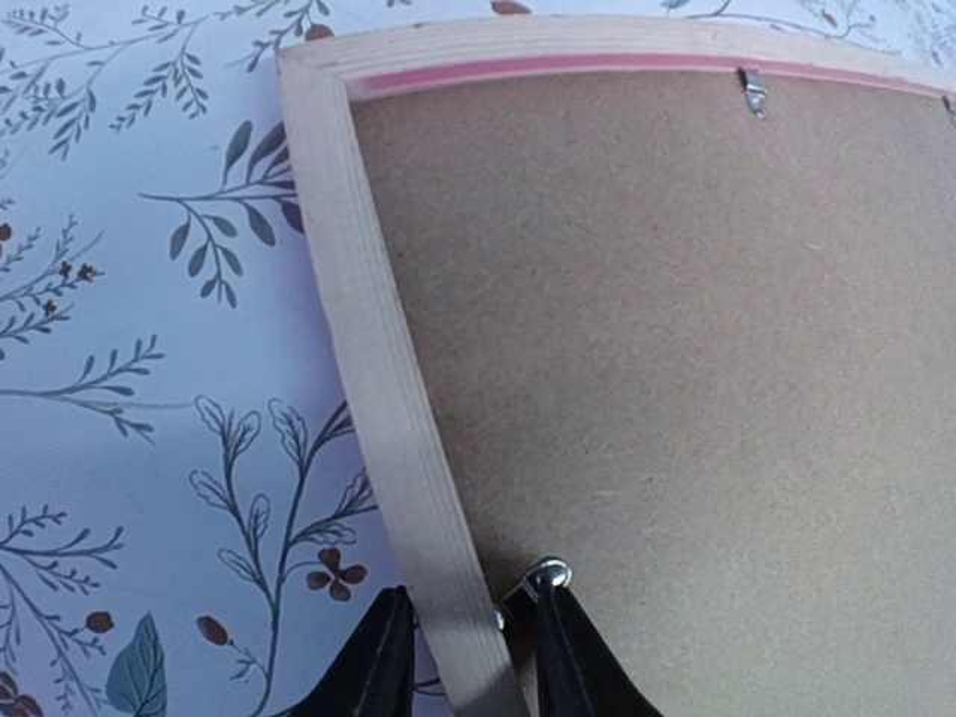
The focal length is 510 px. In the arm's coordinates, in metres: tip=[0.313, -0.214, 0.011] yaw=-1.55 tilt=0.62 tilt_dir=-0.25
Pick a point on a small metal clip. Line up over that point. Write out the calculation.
Small metal clip: at (755, 90)
Spot straight below the gripper: (475, 608)
Error right in the image ≈ 0.086 m
Error up in the image ≈ 0.135 m
Image right, in the arm's axes = (cos(yaw), sin(yaw)) = (cos(-1.55), sin(-1.55)) = (0.021, -1.000)
Image up, in the arm's axes = (-sin(yaw), cos(yaw)) = (1.000, 0.021)
Move = error right × image right + error up × image up = 0.086 × (0.021, -1.000) + 0.135 × (1.000, 0.021) = (0.137, -0.083) m
Goal = tip + move = (0.313, -0.214) + (0.137, -0.083) = (0.450, -0.297) m
Length of the move = √(0.137² + (-0.083)²) = 0.160 m
Lined up before the move (within 0.02 m)? 0.160 ≥ 0.02, so no
